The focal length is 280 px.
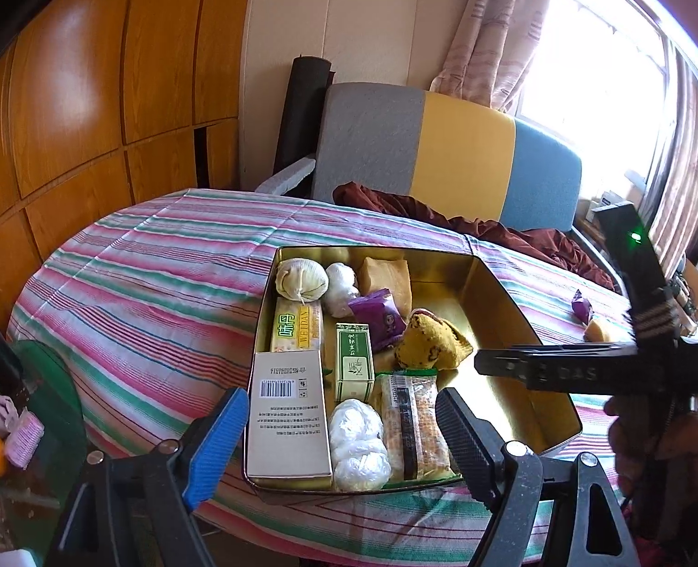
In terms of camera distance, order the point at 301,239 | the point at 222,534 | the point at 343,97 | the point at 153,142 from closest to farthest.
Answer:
the point at 222,534 < the point at 301,239 < the point at 153,142 < the point at 343,97

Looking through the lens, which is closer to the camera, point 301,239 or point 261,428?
point 261,428

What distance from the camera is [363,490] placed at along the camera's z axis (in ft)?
0.413

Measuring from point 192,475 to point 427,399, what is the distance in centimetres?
19.1

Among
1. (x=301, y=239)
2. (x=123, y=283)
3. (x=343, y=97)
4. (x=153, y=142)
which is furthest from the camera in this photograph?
(x=343, y=97)

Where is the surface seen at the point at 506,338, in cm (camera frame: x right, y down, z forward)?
(19.1, 6.2, 29.9)

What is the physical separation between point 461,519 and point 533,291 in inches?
15.87

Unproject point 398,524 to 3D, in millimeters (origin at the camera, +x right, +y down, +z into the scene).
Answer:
(39, 173, 147)

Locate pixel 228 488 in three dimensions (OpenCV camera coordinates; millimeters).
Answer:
(-90, 151, 154)

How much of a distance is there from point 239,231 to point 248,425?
1.281 ft

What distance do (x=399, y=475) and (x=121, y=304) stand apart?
0.386 m

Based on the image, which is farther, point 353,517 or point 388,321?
point 388,321

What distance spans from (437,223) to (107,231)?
765 mm

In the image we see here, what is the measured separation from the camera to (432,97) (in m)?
0.881

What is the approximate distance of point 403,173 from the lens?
0.995 meters

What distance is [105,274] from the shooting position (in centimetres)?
33.4

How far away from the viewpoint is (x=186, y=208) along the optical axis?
0.546 meters

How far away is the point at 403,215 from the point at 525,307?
37.7 cm

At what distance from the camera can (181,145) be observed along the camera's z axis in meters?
0.849

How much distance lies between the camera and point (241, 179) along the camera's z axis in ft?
4.544

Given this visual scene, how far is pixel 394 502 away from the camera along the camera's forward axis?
161 millimetres

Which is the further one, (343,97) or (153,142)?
(343,97)

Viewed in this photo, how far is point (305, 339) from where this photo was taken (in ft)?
0.845
